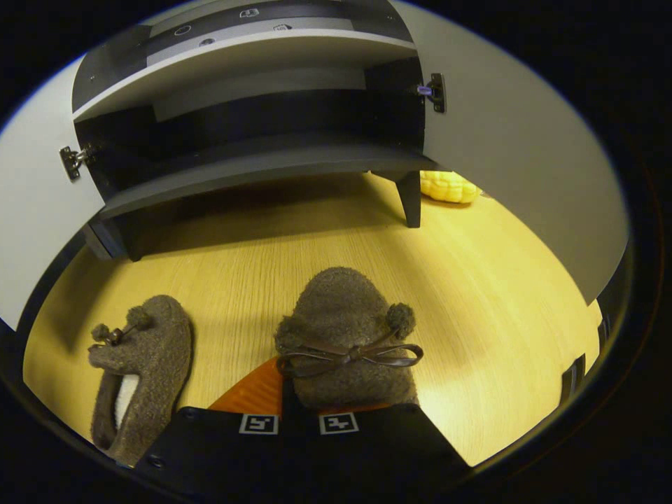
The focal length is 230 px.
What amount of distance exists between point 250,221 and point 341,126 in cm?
33.0

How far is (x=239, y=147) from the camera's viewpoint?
0.331 metres

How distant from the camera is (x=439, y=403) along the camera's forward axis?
13.9 centimetres

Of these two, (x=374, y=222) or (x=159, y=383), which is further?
(x=374, y=222)

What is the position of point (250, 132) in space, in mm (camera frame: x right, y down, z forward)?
(-178, -312, 417)

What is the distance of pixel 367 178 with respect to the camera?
18.83 inches

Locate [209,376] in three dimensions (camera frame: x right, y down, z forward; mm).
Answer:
(-110, 132, 152)

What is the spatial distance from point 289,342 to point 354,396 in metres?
0.047

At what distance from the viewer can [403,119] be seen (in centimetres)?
26.5

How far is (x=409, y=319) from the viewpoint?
115 millimetres

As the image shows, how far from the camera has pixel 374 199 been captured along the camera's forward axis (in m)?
0.404

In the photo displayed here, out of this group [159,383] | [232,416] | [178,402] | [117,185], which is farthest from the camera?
[117,185]

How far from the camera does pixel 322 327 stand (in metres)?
0.117

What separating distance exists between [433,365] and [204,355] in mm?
220

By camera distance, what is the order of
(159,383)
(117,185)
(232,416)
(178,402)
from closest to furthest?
1. (232,416)
2. (159,383)
3. (178,402)
4. (117,185)

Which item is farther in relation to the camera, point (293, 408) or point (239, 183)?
point (239, 183)

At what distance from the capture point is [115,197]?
0.215m

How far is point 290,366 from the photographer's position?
10.0 cm

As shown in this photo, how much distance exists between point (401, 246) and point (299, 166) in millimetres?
176

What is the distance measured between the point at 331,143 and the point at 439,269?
25.5 cm

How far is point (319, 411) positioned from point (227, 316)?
0.174 metres

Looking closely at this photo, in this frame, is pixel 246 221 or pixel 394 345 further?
pixel 246 221

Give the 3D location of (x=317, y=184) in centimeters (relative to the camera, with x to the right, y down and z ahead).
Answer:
(-3.5, -16.2, 45.5)
